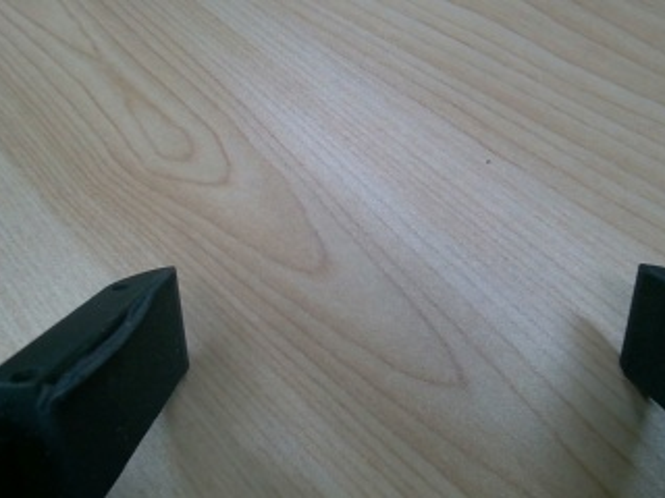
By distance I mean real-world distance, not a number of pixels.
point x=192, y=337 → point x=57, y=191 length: 6.5 centimetres
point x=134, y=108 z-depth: 15.4 centimetres
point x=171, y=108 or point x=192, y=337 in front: Point x=192, y=337
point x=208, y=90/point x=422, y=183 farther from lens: Point x=208, y=90
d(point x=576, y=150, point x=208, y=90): 12.3 centimetres
